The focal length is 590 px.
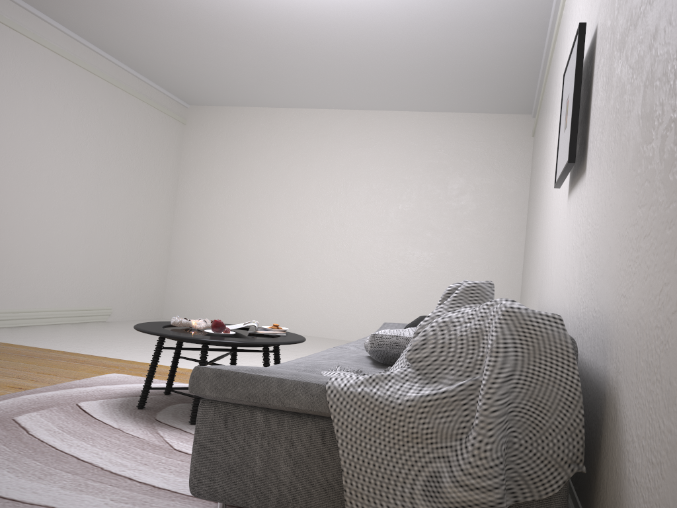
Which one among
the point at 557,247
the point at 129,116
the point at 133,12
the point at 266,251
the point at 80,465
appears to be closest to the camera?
the point at 80,465

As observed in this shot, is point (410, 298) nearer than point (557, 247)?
No

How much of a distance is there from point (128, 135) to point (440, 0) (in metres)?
4.55

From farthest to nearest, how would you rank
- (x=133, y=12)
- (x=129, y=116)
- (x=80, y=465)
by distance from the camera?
(x=129, y=116) > (x=133, y=12) > (x=80, y=465)

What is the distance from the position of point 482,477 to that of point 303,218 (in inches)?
277

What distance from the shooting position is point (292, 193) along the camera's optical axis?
8.36 m

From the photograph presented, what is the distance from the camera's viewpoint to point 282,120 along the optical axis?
27.8 feet

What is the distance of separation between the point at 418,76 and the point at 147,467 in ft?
18.1

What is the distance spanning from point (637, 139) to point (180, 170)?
816 cm

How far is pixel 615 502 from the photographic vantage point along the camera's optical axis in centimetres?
133

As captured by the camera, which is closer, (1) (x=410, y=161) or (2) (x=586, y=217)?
(2) (x=586, y=217)

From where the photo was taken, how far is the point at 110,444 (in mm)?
2450

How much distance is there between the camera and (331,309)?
8109 mm

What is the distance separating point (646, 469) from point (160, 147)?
321 inches

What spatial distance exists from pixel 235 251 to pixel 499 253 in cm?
374

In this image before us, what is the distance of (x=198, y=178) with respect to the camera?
8.71 metres

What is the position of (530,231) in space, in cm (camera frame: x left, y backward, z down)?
(-183, -637, -26)

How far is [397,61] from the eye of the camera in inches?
249

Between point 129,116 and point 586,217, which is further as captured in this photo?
point 129,116

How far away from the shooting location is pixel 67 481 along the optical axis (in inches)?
79.2

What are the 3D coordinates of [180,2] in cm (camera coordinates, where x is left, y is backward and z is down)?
(168, -541, -233)

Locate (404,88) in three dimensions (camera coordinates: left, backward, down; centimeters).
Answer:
(-53, -717, -203)

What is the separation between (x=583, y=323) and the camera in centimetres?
203
